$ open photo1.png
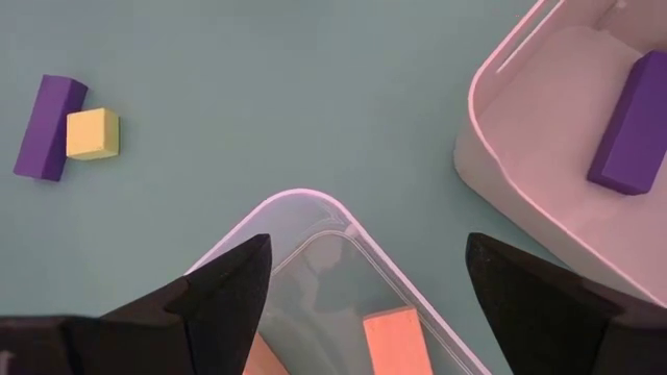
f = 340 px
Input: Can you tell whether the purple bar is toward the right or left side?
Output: left
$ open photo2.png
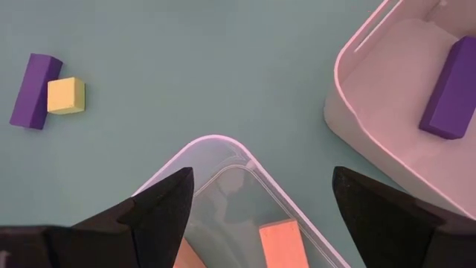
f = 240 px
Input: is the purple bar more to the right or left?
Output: left
